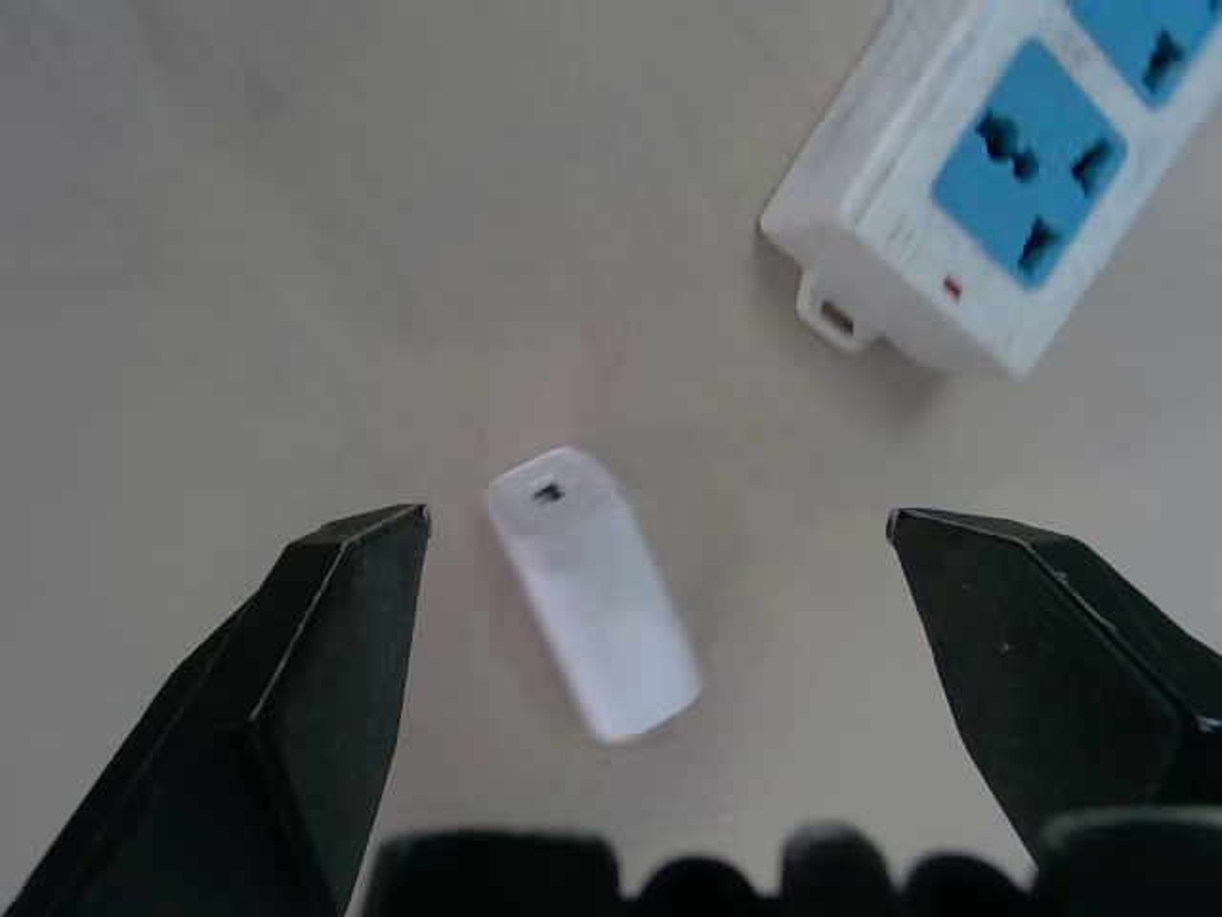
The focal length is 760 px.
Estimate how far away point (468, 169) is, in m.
0.148
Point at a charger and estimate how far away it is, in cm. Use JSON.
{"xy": [594, 595], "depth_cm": 16.0}
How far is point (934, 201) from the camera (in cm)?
14.8
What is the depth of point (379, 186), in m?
0.142
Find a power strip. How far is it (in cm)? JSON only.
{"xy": [993, 180], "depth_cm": 15.0}
